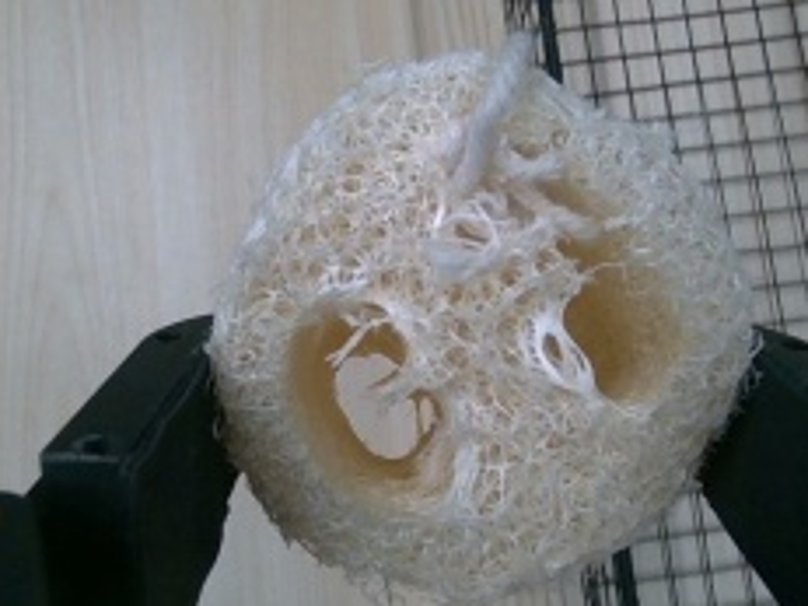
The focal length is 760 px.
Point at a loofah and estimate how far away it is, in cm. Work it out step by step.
Pixel: (480, 341)
Opposite edges: (330, 562), (618, 119)
Span in pixels = sqrt((618 - 330)^2 + (562 - 119)^2) = 528 px
True span: about 5.2 cm
Depth = focal length * true span / span in pixels = 760 * 5.2 / 528 = 7.5 cm
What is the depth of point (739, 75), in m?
0.28
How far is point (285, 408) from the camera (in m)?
0.07
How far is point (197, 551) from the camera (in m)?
0.08
